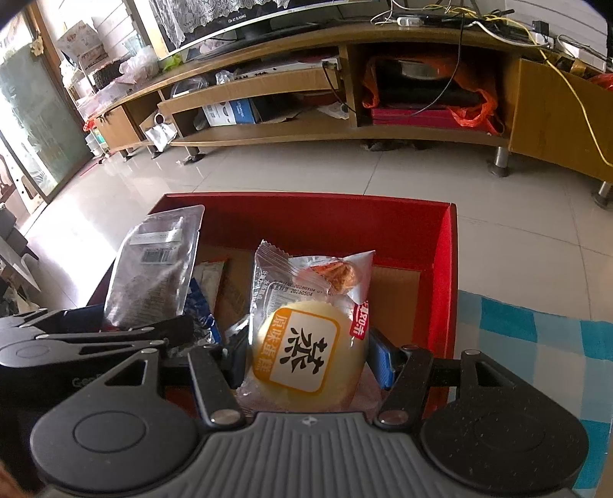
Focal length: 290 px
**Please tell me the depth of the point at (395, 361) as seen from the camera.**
The point at (395, 361) sits about 3.7 in away.

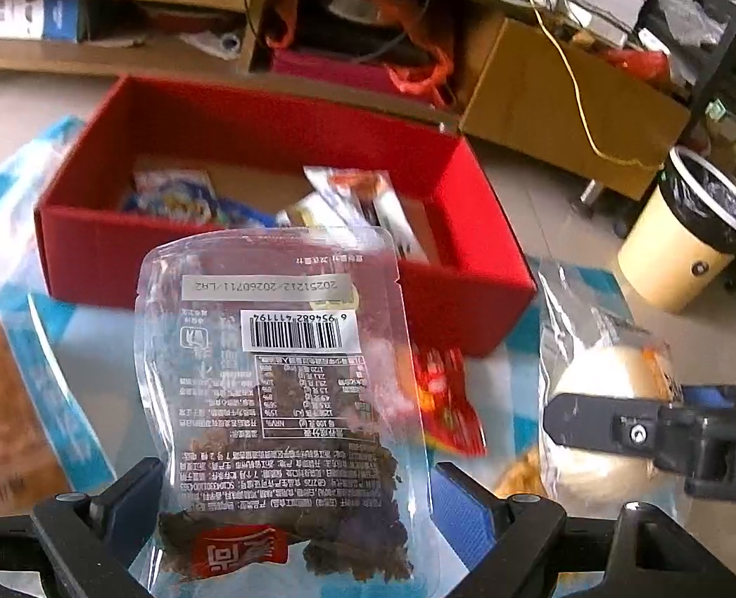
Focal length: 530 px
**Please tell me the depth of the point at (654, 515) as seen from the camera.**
The point at (654, 515) sits about 3.4 in away.

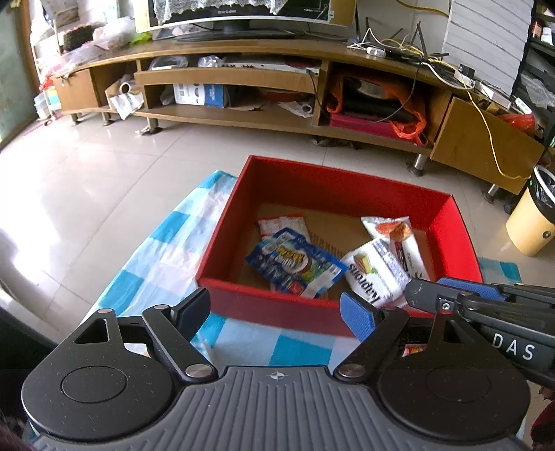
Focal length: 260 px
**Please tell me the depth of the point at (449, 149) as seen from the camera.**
The point at (449, 149) sits about 26.5 in away.

